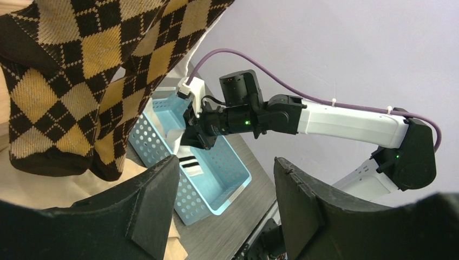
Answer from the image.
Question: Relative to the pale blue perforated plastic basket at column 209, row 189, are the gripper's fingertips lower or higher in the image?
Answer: higher

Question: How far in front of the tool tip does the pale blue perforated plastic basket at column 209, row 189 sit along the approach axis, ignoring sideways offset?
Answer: 17.7 cm

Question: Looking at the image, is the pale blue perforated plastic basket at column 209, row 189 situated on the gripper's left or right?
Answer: left

